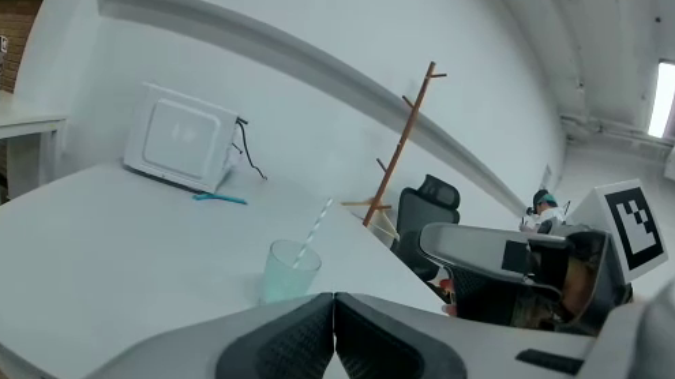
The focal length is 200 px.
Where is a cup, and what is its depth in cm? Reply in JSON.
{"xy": [284, 281], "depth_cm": 25.9}
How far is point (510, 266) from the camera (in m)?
0.099
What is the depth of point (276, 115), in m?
1.086
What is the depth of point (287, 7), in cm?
80.3
